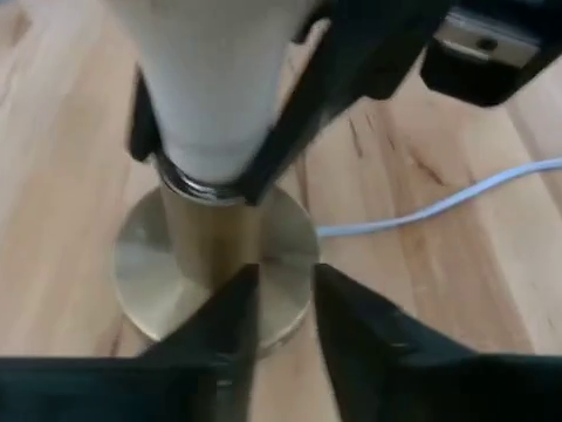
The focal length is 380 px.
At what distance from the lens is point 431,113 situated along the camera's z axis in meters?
0.28

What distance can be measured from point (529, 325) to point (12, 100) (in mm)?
328

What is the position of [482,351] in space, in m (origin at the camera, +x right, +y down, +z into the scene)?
(0.095, 0.066, 0.184)

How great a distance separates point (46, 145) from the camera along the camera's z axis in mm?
219

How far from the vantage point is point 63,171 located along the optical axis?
0.21m

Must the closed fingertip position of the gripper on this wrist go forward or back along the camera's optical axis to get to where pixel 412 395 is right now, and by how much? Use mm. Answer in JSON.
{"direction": "back", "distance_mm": 55}

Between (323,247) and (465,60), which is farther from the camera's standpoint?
(323,247)

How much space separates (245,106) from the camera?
0.09 metres

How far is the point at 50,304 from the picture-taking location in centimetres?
16.6

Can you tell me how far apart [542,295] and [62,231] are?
0.25 meters

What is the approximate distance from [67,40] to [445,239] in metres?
0.30

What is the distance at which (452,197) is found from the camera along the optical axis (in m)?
0.23

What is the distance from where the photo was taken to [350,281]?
92 millimetres

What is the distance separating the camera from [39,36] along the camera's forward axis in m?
0.28

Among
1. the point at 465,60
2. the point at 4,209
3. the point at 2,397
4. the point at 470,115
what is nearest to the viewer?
the point at 2,397

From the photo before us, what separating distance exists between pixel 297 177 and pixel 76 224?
125 mm

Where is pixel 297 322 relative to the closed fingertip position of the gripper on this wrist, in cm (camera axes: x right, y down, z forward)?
(0.4, 2.8, 5.6)

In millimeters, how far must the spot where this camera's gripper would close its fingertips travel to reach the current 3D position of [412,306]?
102

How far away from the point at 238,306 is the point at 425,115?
9.57 inches

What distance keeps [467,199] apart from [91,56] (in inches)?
10.88

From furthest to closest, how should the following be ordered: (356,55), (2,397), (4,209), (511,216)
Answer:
(511,216), (4,209), (356,55), (2,397)

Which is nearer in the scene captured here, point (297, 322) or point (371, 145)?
point (297, 322)

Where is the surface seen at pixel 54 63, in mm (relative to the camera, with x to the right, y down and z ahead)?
(-164, -106, 263)

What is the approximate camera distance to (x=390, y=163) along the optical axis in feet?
0.79

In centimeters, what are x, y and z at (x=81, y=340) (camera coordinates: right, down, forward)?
(-8.7, 5.7, 15.9)

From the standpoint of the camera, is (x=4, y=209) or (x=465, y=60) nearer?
(x=465, y=60)

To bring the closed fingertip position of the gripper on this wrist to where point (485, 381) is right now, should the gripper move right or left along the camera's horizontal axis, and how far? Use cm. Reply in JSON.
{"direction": "right", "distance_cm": 1.8}
